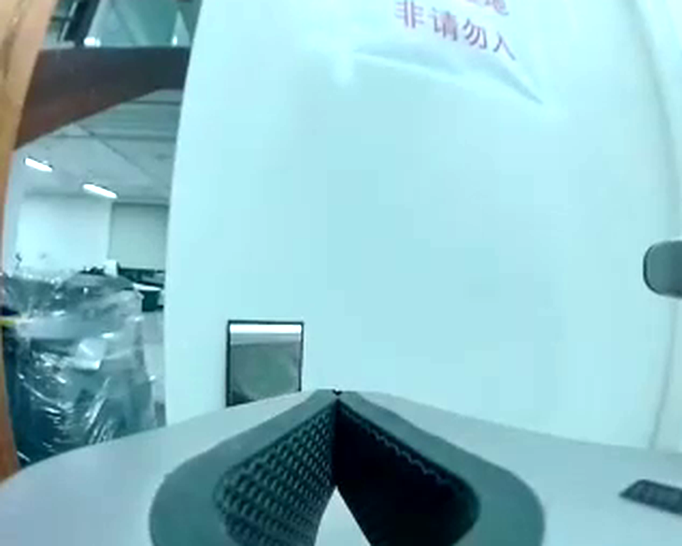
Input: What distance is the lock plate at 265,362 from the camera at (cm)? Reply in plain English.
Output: Seen from the camera, the lock plate at 265,362 lies at a depth of 27.4 centimetres.
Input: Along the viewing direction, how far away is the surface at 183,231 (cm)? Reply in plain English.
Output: The camera is separated from the surface at 183,231 by 25.1 centimetres.
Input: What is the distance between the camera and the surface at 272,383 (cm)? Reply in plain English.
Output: The range from the camera to the surface at 272,383 is 27.6 centimetres.
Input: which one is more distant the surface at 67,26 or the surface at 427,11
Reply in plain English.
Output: Measured from the camera, the farther of the surface at 67,26 and the surface at 427,11 is the surface at 67,26.
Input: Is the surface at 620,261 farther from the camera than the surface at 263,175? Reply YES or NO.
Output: YES.
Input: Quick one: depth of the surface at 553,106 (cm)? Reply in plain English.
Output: In this image, the depth of the surface at 553,106 is roughly 37.1 centimetres.
